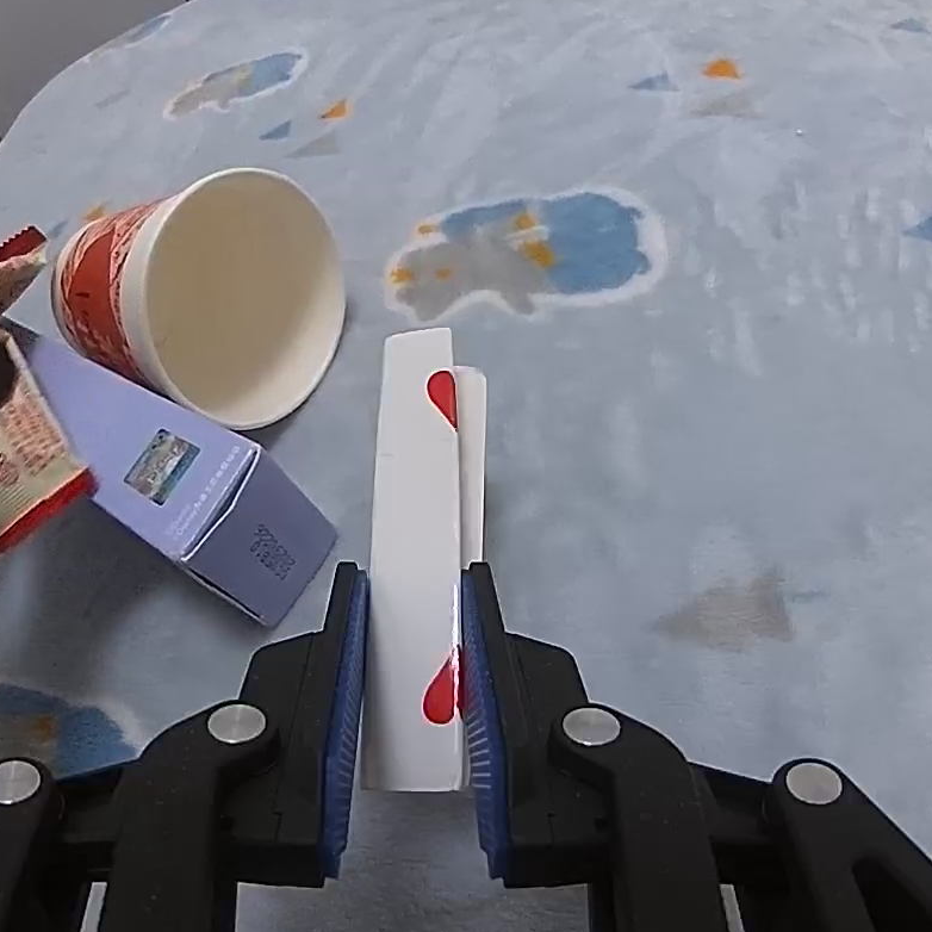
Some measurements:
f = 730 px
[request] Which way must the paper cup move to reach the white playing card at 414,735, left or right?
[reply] right
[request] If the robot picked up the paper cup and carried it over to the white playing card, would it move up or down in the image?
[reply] down
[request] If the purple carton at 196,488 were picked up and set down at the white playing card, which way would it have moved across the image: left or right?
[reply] right
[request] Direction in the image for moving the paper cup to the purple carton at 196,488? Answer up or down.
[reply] down
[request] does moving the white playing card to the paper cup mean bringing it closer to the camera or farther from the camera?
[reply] farther
